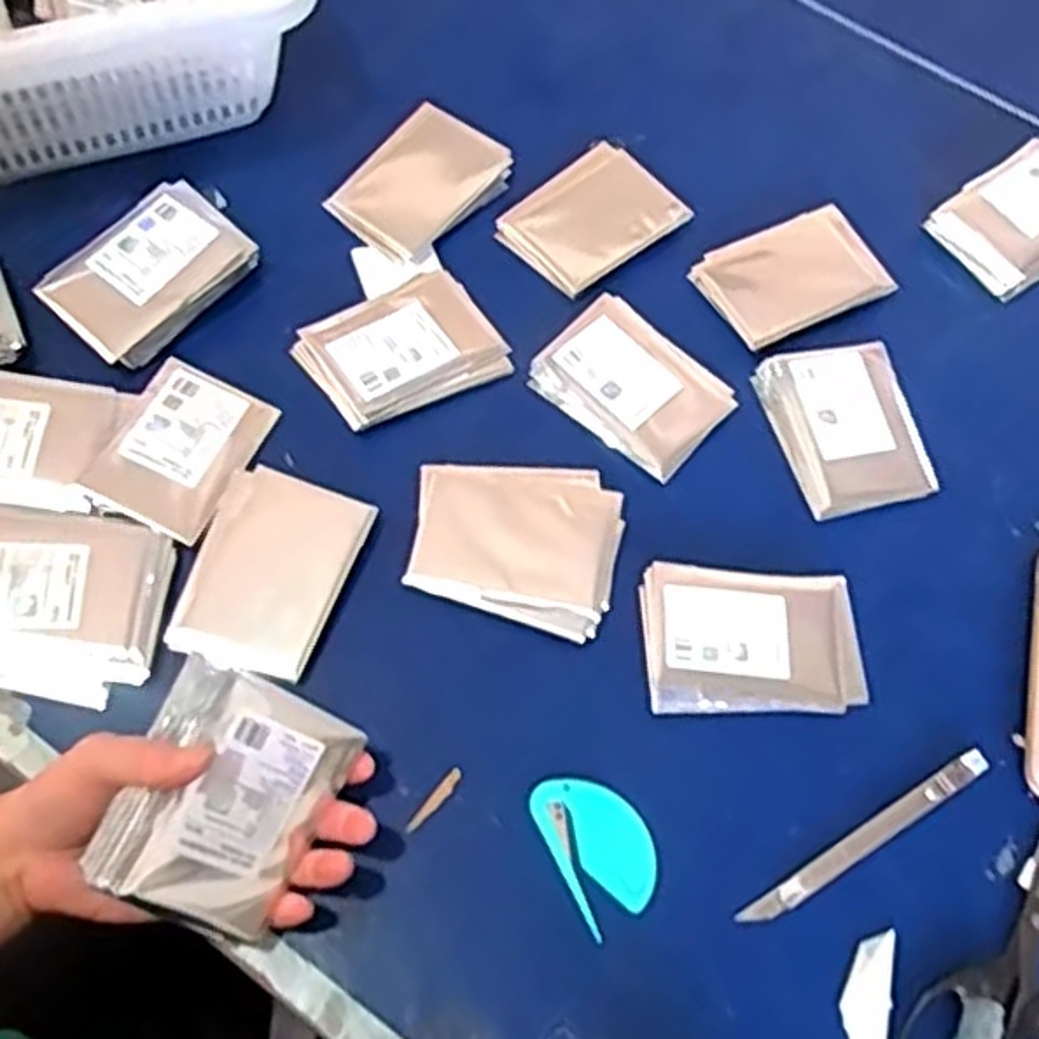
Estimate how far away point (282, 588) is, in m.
0.54
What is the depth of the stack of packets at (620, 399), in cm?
60.9
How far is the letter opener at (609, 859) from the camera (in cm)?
50.2
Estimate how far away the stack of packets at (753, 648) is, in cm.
54.5
